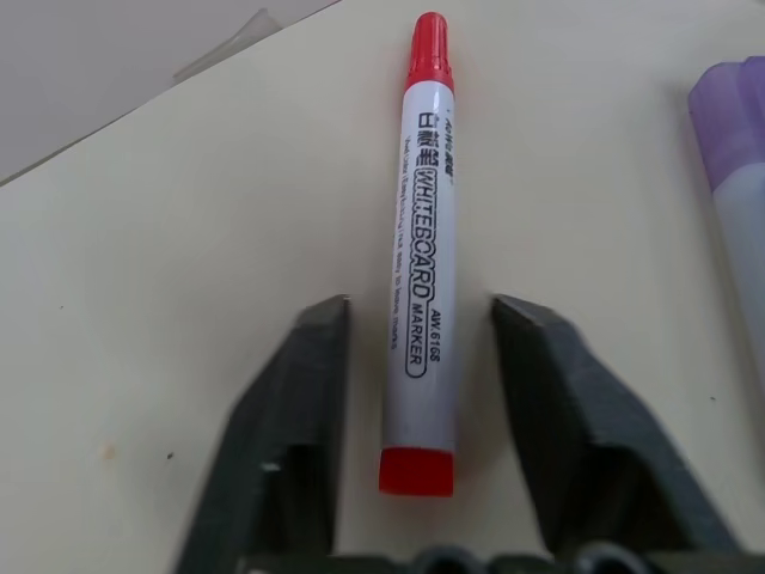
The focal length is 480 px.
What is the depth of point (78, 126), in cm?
13.3
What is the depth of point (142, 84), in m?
0.139
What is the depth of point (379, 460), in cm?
9.0
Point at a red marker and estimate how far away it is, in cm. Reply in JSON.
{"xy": [420, 275], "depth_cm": 10.3}
